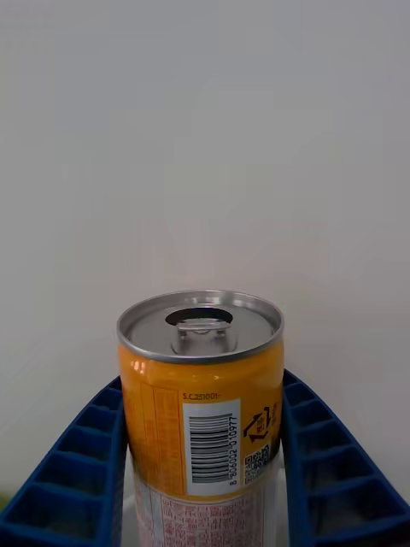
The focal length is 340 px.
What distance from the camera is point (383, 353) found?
0.206 metres

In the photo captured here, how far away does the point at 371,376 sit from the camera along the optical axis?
21.3cm

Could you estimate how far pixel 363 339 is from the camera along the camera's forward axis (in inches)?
8.07

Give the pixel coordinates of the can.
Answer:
(202, 402)

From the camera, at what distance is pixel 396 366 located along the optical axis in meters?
0.209

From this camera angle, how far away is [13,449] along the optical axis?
259 mm
